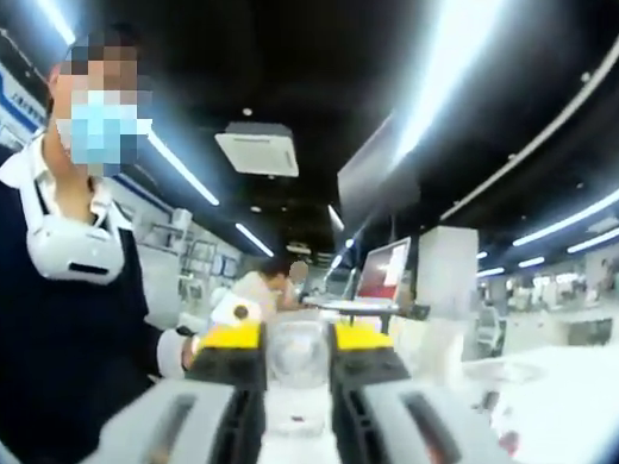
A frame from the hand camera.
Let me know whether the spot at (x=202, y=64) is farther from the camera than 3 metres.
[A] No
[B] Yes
A
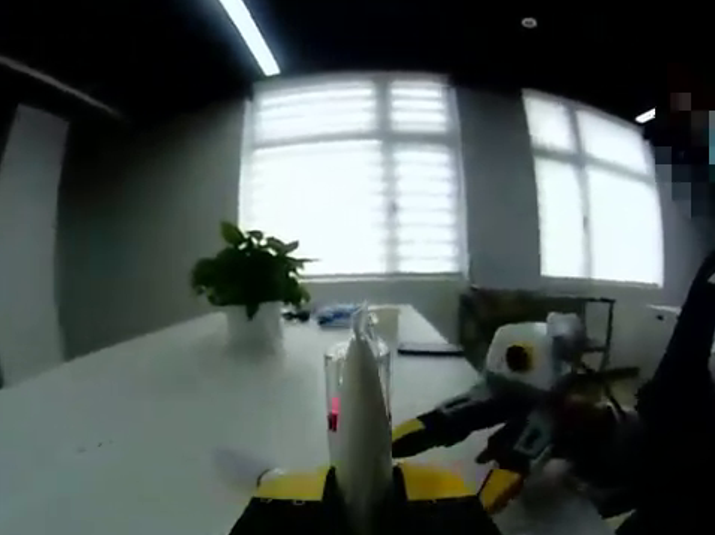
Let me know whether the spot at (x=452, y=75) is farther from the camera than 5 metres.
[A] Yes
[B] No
B
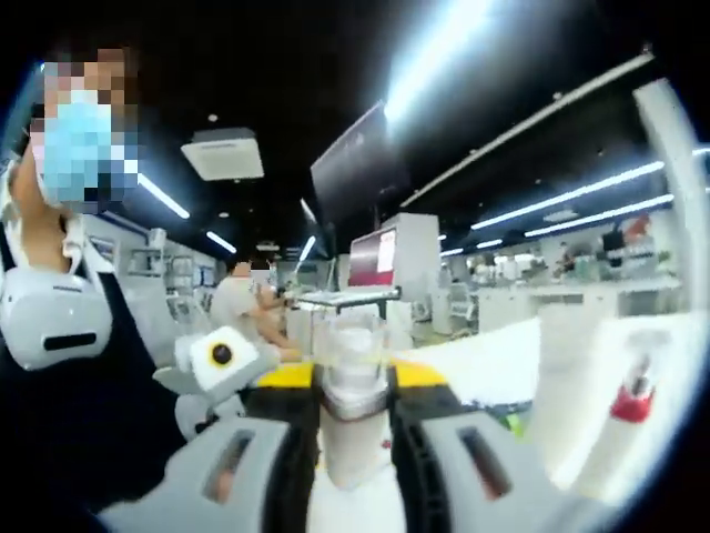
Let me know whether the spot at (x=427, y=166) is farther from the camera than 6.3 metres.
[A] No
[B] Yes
A
